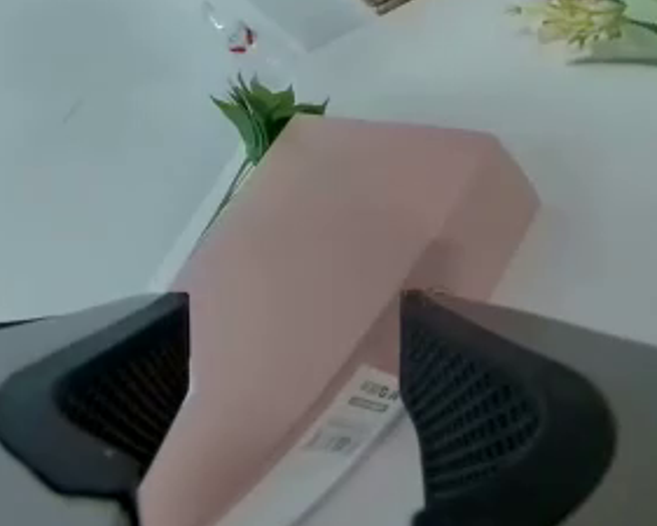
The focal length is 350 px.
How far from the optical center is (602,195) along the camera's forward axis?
155 millimetres

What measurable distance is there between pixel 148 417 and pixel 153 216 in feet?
2.157

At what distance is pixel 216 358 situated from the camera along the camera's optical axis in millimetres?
193

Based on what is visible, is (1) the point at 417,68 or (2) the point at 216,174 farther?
(2) the point at 216,174

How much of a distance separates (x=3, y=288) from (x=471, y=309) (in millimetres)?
794

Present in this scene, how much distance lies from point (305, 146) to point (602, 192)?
171mm

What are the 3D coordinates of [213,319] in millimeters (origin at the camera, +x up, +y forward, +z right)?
(-33, 198, -62)

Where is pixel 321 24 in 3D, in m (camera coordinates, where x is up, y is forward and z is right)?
(0.487, 0.623, -0.004)

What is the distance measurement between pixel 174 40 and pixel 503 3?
2.046ft

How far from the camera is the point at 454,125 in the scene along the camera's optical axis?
25.0 centimetres

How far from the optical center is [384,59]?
1.223 ft

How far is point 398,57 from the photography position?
13.82 inches

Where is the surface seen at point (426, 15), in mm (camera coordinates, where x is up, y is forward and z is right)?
(278, 342, 126)

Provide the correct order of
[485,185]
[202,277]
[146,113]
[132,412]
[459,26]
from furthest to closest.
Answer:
[146,113] → [459,26] → [202,277] → [485,185] → [132,412]

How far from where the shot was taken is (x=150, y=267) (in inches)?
26.89

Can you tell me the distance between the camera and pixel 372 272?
6.64 inches

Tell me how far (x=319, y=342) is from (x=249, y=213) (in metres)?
0.102

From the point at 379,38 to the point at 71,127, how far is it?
58.4cm

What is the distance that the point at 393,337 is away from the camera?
0.161m

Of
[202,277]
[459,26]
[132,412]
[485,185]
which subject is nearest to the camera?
[132,412]

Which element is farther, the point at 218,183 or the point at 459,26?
the point at 218,183

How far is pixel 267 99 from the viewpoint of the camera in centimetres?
38.0

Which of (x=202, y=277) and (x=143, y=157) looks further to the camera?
(x=143, y=157)
